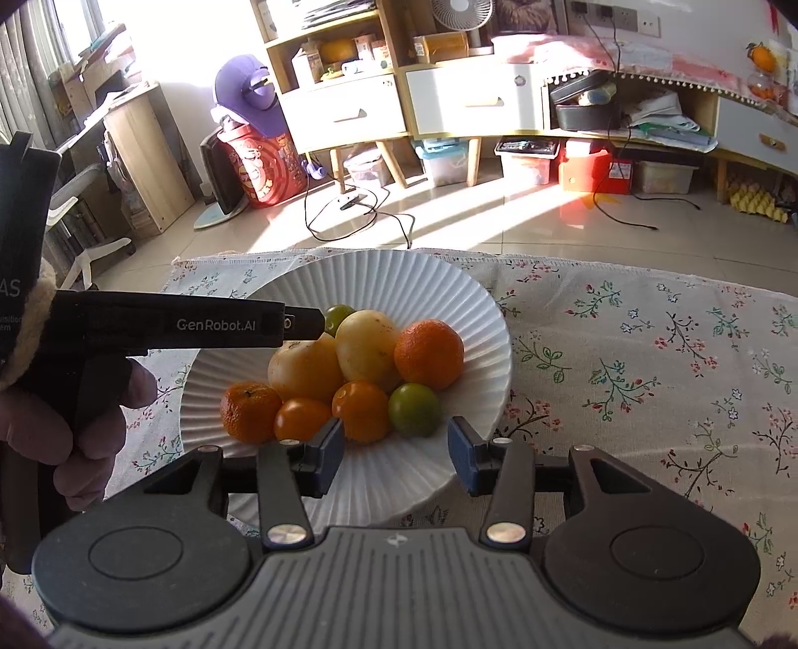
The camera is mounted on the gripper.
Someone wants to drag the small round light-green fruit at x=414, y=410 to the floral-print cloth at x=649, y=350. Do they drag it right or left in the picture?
right
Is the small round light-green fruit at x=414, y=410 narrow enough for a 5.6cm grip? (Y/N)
Y
